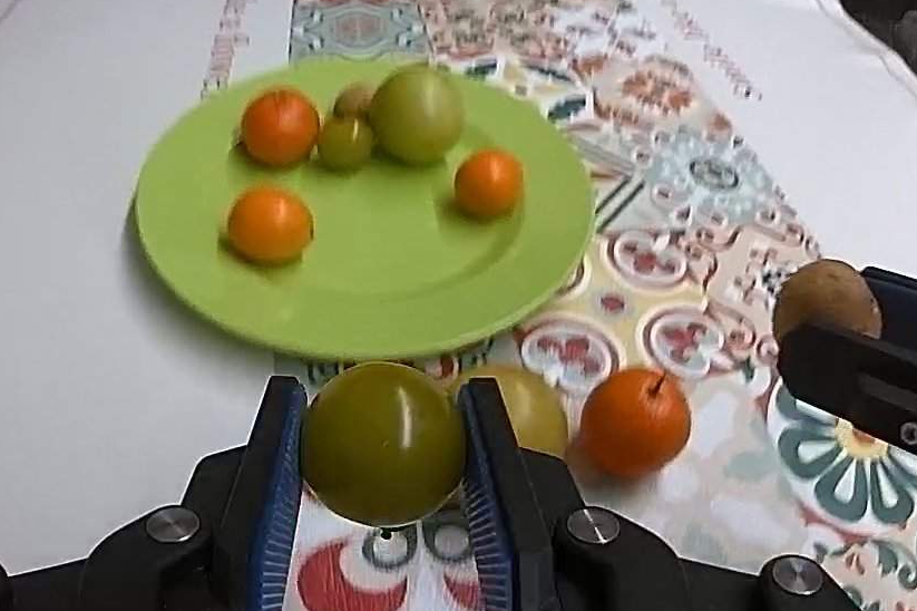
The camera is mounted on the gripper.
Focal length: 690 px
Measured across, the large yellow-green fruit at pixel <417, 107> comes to 47 millimeters.
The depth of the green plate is 303 millimeters.
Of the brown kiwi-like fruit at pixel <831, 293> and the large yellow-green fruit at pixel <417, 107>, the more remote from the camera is the large yellow-green fruit.
